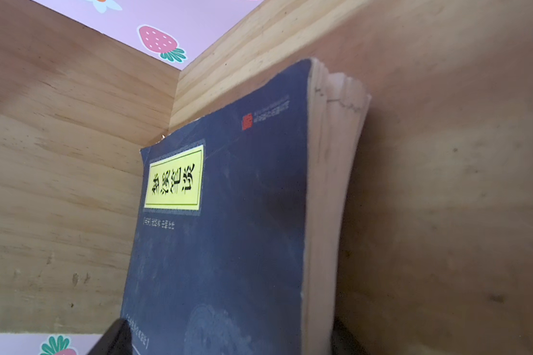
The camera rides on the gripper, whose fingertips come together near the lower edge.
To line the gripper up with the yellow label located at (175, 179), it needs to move 2.9 cm to the left.
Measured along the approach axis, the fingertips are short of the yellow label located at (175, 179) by 9.5 cm.
